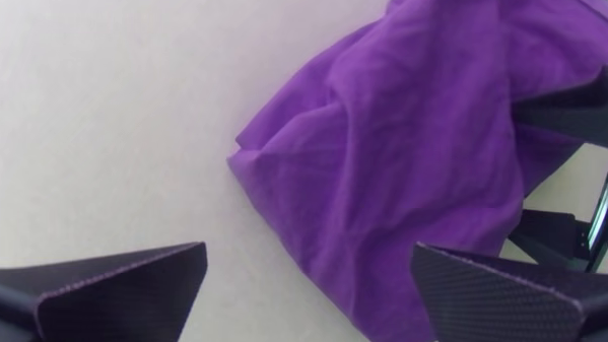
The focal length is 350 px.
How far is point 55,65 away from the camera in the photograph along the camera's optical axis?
0.527ft

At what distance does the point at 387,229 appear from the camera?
0.536 feet

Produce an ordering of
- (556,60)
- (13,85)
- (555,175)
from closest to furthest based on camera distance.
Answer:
1. (13,85)
2. (556,60)
3. (555,175)

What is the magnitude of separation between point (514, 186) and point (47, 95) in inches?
10.62

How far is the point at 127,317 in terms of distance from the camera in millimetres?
64

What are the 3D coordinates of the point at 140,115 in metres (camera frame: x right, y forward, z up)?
(-0.089, 0.174, 0.030)

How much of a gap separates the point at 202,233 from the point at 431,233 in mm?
119

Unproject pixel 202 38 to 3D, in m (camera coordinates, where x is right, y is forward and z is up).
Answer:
(-0.059, 0.186, 0.077)

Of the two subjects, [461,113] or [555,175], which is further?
[555,175]

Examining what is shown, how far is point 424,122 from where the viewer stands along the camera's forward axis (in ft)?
0.529

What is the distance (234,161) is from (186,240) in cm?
4.9

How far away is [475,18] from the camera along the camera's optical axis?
16.2 centimetres

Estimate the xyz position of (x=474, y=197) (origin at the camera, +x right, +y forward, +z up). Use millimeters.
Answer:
(90, 169, -14)

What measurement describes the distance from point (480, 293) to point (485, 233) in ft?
0.377

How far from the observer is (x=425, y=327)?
0.571ft

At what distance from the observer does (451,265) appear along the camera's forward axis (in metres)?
0.084

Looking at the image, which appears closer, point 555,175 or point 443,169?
point 443,169

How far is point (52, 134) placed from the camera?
158mm

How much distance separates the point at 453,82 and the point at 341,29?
8.5cm

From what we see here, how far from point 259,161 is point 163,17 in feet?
0.350

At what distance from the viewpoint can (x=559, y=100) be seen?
0.152 meters

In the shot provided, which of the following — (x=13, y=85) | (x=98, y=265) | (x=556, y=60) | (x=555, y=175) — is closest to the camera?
(x=98, y=265)

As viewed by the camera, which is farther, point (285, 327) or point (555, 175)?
point (555, 175)
